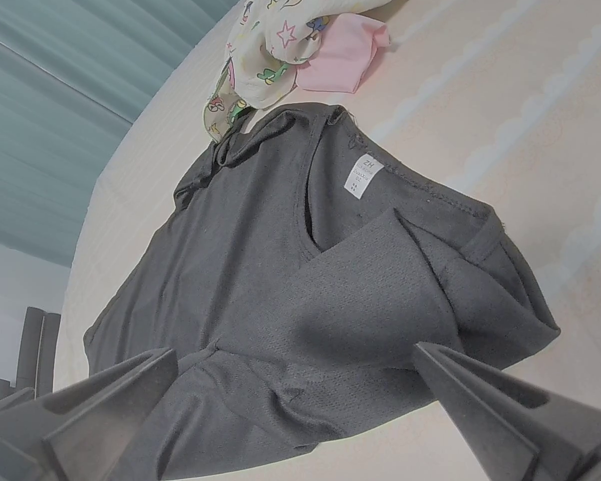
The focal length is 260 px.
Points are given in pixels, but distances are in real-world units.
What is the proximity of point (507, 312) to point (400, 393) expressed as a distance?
0.212 ft

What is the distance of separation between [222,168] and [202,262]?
11.7cm

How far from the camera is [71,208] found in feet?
5.181

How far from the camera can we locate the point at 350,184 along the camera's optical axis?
7.54 inches

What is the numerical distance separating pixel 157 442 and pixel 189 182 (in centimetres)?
30.5

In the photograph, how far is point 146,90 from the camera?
1.221 meters

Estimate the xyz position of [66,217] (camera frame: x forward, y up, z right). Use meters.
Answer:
(1.617, 0.158, -1.872)

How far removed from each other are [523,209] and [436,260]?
61 millimetres

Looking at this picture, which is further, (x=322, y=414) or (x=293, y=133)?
(x=293, y=133)

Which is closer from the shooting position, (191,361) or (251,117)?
(191,361)

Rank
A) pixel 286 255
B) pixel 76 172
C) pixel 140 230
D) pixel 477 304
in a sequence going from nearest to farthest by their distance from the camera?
pixel 477 304 → pixel 286 255 → pixel 140 230 → pixel 76 172

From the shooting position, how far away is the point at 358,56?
211 millimetres

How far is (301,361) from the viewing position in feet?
0.444

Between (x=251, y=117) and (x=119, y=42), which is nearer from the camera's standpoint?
(x=251, y=117)

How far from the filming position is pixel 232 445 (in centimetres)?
16.3

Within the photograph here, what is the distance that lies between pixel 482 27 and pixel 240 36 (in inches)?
11.77

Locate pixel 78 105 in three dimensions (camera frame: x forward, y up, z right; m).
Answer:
(1.100, 0.781, -1.313)

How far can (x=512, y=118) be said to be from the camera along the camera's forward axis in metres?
0.132

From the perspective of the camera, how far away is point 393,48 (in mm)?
213

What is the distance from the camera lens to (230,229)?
0.796ft

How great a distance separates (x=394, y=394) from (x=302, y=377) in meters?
0.052

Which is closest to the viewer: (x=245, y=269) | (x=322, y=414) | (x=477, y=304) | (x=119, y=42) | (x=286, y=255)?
(x=477, y=304)

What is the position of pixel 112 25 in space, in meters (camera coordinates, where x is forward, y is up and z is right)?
(0.879, 1.100, -0.967)
